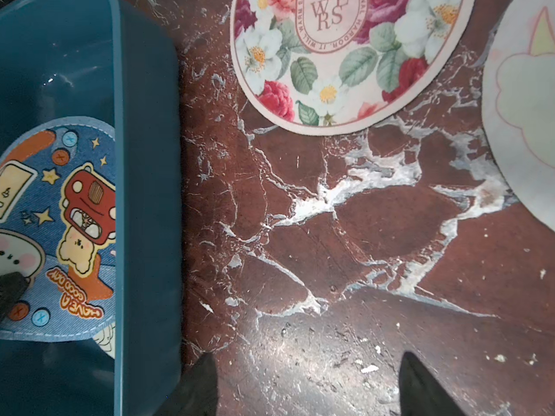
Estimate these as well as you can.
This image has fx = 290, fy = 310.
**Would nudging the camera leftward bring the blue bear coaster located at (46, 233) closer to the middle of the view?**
Yes.

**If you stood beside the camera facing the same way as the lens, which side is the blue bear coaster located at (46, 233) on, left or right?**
Left.

